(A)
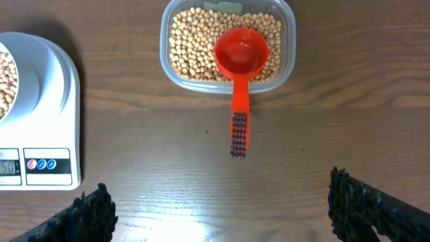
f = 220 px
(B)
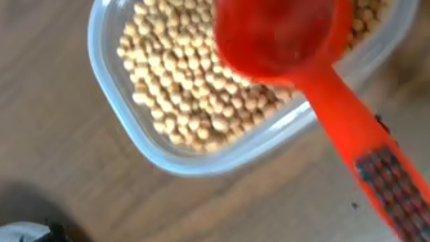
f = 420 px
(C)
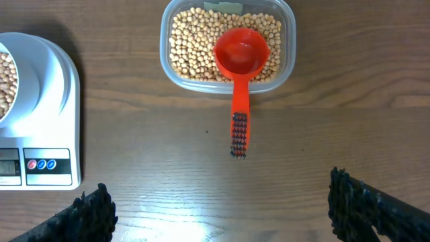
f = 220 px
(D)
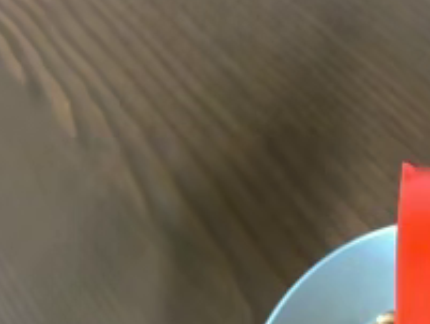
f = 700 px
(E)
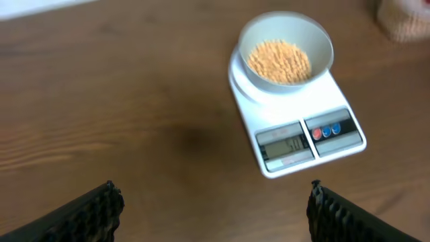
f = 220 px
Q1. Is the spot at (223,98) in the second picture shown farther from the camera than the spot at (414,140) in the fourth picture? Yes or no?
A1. no

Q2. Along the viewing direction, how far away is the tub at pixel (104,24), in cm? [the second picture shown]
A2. ~22.7 centimetres

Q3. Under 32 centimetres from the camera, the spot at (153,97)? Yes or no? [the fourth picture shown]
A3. no

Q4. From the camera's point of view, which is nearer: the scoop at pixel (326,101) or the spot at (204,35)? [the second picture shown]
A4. the scoop at pixel (326,101)

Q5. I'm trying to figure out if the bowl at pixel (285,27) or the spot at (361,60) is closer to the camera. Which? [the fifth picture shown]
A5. the bowl at pixel (285,27)

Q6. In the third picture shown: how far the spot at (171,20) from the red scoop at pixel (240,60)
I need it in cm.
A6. ~9.6 centimetres

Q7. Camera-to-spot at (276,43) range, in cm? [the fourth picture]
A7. ~40.0 centimetres

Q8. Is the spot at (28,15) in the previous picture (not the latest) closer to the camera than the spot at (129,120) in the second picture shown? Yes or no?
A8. no

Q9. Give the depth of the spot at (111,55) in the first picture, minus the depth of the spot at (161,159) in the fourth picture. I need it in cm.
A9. -6.3 centimetres

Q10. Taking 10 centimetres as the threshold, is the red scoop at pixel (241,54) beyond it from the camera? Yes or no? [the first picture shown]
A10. yes

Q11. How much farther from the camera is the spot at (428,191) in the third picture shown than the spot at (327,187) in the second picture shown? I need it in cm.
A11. 7.5 centimetres

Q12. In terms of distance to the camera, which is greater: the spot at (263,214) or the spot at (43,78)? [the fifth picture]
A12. the spot at (43,78)

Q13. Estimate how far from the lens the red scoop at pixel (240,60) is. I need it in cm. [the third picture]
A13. ~27.1 centimetres

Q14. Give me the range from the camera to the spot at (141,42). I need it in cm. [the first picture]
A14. ~33.0 centimetres

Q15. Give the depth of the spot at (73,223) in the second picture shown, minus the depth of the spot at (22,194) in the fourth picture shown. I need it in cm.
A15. -7.9 centimetres

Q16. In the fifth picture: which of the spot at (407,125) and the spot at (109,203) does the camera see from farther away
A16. the spot at (407,125)

